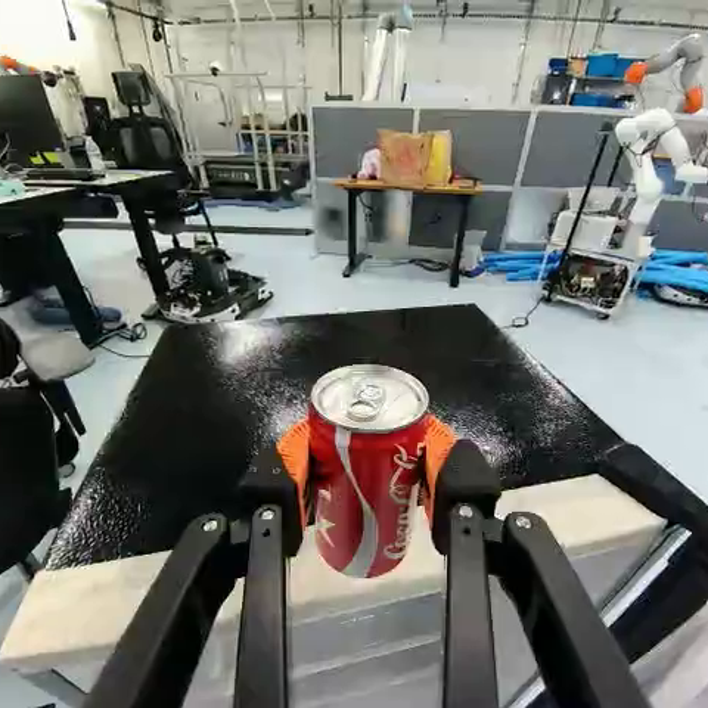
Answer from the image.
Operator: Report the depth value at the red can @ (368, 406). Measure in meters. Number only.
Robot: 0.154
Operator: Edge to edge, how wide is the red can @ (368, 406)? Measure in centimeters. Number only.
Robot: 4.7
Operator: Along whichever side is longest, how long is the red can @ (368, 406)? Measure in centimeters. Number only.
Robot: 11.2
